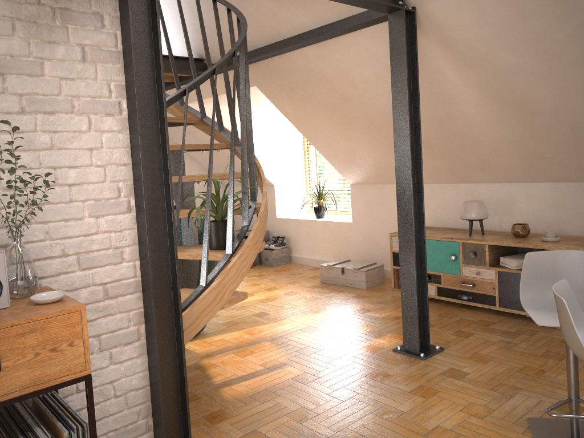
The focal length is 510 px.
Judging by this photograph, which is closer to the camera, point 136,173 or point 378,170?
point 136,173

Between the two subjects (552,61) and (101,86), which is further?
(552,61)

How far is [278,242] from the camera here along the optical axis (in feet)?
22.8

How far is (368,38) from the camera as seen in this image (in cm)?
387

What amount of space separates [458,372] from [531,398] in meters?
0.48

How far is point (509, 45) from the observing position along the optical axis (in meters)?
3.34

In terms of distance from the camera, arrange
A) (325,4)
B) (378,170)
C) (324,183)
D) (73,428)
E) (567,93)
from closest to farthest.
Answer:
(73,428), (567,93), (325,4), (378,170), (324,183)

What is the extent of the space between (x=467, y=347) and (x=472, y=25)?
7.27ft

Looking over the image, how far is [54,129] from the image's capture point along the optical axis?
79.0 inches

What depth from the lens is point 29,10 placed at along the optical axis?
194cm

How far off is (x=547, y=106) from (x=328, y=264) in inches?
114

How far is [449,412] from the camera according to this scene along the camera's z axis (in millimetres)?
2711

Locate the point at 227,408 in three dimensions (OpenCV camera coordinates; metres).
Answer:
(-0.37, 1.21, 2.90)

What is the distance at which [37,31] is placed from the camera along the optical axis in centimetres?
196

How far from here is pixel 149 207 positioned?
2232 millimetres

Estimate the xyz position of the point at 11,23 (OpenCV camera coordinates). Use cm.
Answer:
(-106, -66, 190)

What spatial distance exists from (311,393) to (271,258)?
3.84m

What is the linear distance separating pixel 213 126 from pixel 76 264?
1.04 m

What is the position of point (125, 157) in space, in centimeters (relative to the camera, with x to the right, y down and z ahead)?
(-73, -18, 220)

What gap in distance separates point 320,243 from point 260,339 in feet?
8.95

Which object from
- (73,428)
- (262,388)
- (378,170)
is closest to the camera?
(73,428)

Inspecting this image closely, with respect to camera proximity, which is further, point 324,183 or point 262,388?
point 324,183

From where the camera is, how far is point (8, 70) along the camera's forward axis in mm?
1898
